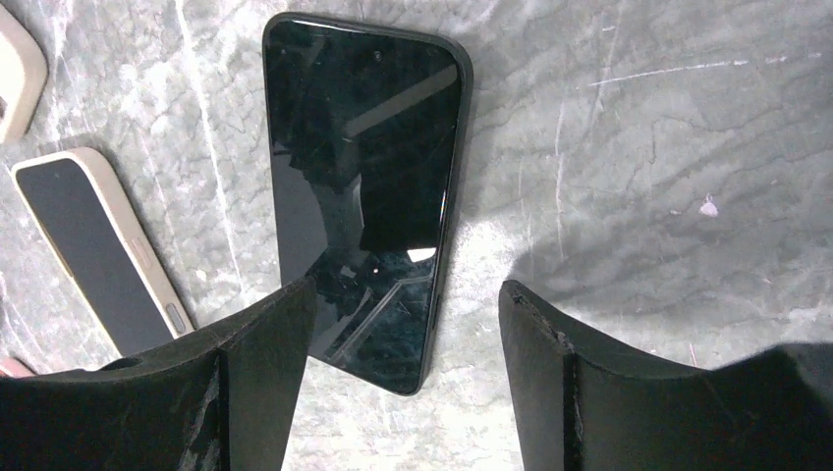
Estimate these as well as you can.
| side offset the beige case seen at x=90, y=161 | 15.4 centimeters to the left |
| the phone seen at x=368, y=83 left or right of hand | left |
